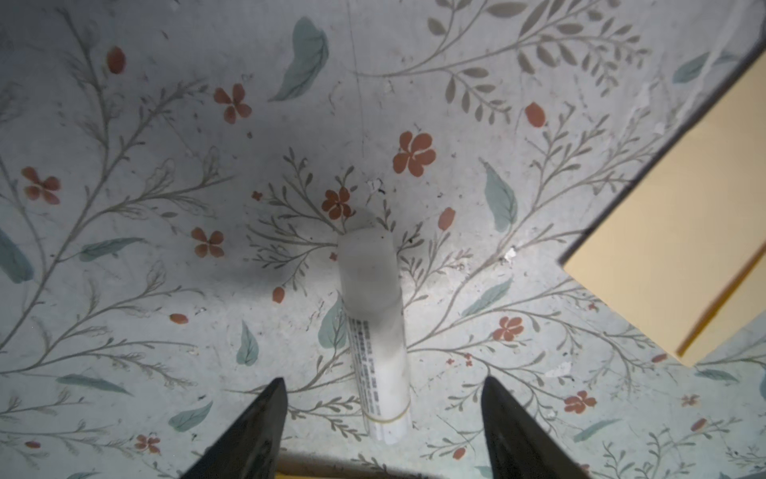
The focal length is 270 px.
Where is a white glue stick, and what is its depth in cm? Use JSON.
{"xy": [375, 331], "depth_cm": 10.5}
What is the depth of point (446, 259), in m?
0.122
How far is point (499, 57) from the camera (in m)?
0.096
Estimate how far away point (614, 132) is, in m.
0.106
